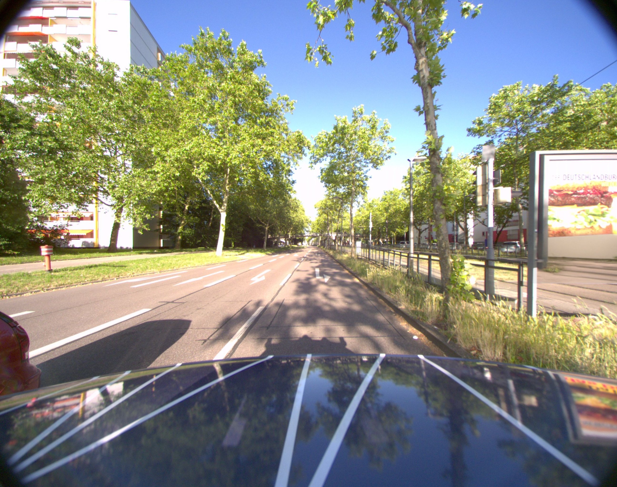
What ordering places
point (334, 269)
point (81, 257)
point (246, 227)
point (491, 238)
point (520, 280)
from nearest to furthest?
point (520, 280) < point (491, 238) < point (334, 269) < point (81, 257) < point (246, 227)

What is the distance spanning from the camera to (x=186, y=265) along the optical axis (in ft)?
52.7

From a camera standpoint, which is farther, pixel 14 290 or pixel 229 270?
pixel 229 270

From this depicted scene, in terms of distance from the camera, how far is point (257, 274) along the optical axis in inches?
492

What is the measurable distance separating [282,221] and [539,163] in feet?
179

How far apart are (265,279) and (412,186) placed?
7.61m

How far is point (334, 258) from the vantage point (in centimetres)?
2075

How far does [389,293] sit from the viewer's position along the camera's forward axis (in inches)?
254

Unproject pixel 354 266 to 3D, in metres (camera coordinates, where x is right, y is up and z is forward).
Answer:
(2.35, -1.05, 11.29)

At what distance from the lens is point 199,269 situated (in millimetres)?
15530

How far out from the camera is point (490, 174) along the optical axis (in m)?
5.56

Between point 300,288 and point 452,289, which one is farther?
point 300,288

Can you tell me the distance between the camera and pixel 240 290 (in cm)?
820

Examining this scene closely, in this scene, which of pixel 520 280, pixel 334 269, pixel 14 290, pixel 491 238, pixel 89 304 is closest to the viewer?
pixel 520 280

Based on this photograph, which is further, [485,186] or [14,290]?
[14,290]

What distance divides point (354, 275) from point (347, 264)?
13.0 feet

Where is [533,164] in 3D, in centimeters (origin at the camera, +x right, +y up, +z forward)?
(337, 123, 327)

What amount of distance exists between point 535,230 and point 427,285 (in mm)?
3568

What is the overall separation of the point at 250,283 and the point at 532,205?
9062 mm

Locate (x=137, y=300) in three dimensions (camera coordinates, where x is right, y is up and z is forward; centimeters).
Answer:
(-571, -180, 718)

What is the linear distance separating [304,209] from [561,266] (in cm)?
6347

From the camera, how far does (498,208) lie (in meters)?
5.47

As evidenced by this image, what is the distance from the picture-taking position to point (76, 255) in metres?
17.1
